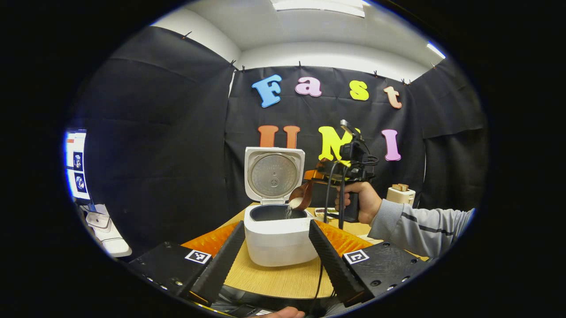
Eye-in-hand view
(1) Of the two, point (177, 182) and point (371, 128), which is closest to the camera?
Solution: point (177, 182)
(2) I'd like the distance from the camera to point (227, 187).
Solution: 1.105 metres
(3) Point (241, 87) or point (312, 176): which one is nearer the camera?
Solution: point (312, 176)
